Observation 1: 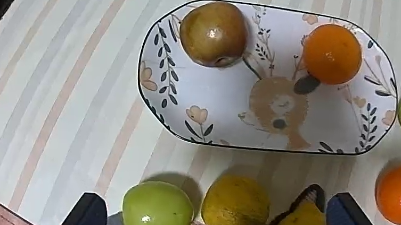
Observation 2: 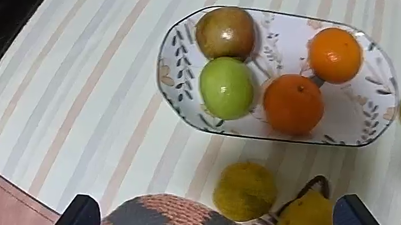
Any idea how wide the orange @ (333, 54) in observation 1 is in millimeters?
About 62 millimeters

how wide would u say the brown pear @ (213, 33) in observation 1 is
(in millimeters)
About 63 millimeters

